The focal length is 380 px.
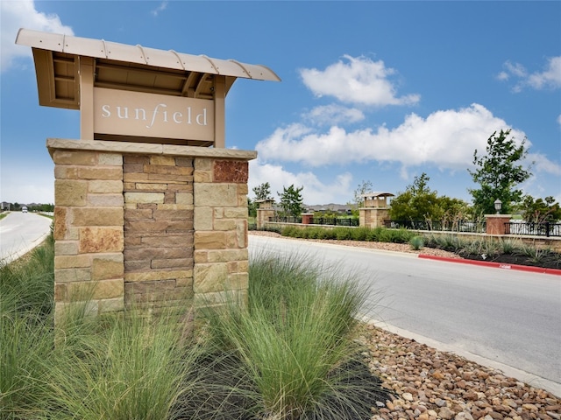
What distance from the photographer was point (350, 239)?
23.4 metres

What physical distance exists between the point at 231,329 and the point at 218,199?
5.58 feet

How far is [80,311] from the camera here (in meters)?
3.97

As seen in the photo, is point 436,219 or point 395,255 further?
point 436,219

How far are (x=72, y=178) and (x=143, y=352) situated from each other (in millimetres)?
2285

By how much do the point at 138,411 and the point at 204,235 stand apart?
93.0 inches

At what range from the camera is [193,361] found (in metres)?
3.15

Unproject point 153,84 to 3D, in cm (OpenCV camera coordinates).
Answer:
(-183, -181, 546)

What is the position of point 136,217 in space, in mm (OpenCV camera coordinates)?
(-1666, 86, 4371)

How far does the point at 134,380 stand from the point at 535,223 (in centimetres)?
1854

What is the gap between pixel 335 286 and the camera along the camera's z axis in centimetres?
442

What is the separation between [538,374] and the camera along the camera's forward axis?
4.36 meters

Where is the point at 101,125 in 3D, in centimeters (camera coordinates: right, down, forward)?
(-211, -100, 446)

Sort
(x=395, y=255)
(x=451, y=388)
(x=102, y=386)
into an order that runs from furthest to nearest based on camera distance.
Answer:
(x=395, y=255), (x=451, y=388), (x=102, y=386)

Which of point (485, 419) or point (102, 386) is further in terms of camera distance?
point (485, 419)

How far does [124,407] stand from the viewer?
238 cm

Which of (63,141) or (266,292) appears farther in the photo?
(266,292)

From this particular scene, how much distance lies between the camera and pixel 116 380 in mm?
2420

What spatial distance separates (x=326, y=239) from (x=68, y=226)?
21858 millimetres

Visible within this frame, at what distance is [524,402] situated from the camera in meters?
3.44

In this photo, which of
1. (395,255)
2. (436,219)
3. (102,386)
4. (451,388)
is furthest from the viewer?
(436,219)

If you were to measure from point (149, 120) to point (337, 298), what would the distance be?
3.08 meters

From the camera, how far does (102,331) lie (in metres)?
3.99
